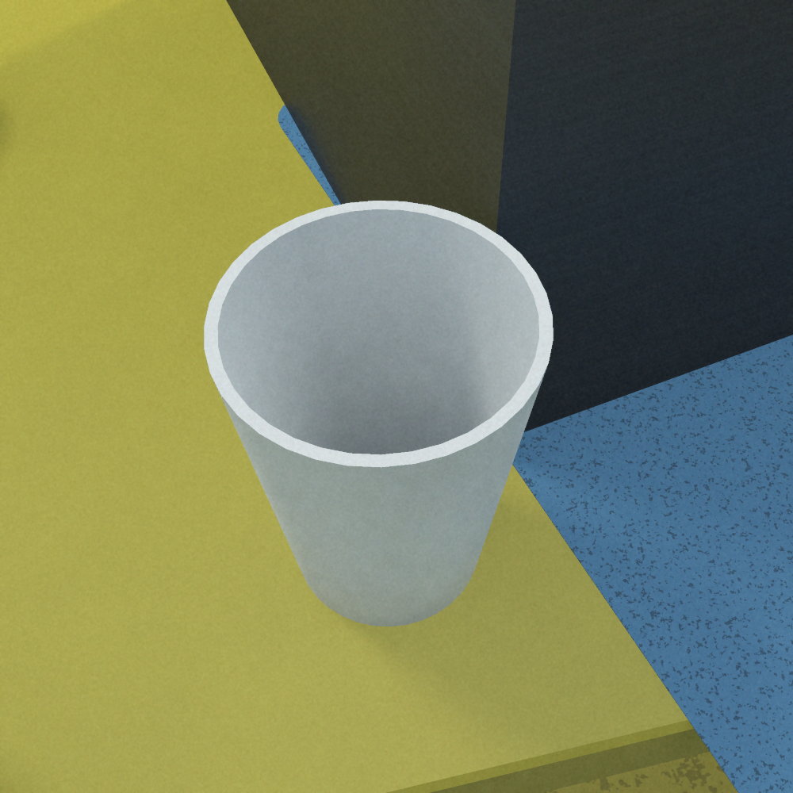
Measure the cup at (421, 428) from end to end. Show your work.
Actual size ≈ 9.9 cm
Opposite edges: (321, 209), (479, 554)
Size in pixels = sqrt((479 - 321)^2 + (554 - 209)^2) = 379 px
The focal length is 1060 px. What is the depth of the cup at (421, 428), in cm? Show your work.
Distance = focal length * actual size / size in pixels = 1060 * 9.9 / 379 = 27.7 cm
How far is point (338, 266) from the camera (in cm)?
26.4
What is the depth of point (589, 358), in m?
0.317
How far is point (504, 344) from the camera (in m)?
0.258
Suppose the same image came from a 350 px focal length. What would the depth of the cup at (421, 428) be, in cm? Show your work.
Distance = focal length * actual size / size in pixels = 350 * 9.9 / 379 = 9.1 cm
